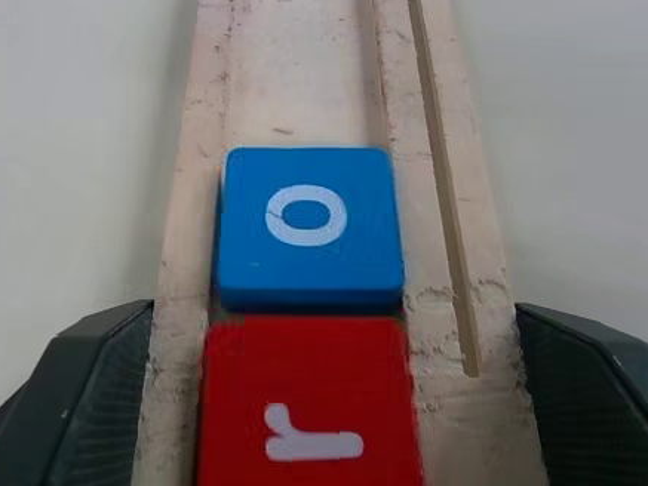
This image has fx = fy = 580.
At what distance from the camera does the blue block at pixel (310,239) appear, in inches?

4.0 in

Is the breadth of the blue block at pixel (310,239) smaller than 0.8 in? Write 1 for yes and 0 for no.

0

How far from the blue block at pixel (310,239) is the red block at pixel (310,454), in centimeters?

3.7 cm

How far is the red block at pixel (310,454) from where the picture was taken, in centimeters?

8.3 cm

